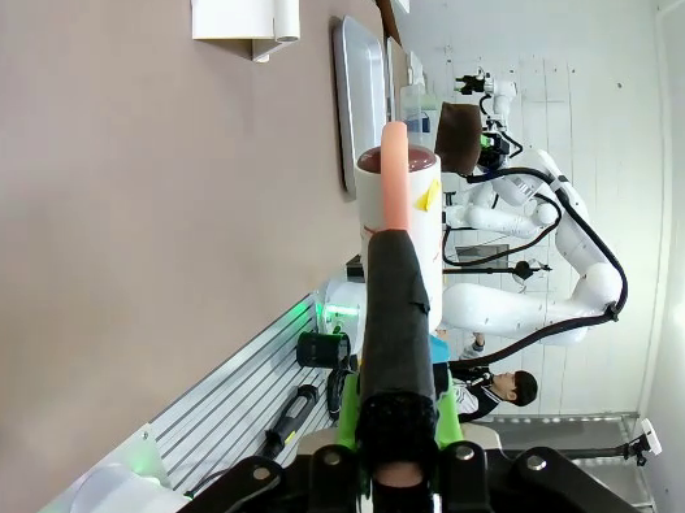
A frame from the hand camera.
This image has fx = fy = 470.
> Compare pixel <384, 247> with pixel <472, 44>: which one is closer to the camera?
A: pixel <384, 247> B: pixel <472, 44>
A: pixel <384, 247>
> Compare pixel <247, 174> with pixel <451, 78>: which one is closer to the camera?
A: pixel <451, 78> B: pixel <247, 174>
B: pixel <247, 174>
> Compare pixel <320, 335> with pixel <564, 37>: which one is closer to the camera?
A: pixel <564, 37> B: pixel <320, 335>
B: pixel <320, 335>
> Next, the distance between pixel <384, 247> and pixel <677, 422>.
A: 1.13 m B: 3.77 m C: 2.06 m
B: 3.77 m
